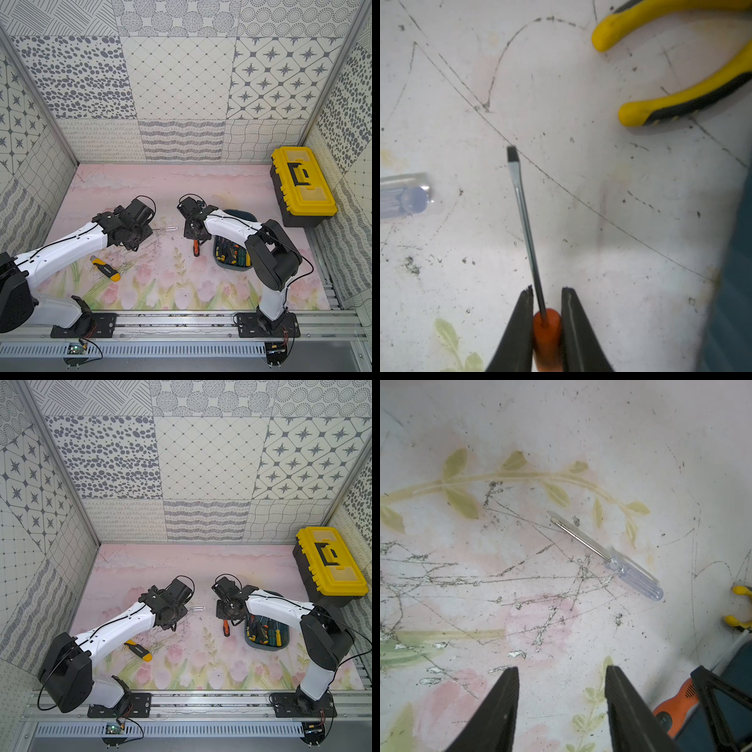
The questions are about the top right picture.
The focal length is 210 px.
How far away is the orange-handled screwdriver at (545, 325) from the hand's fingertips (centimeters)?
2.5 cm
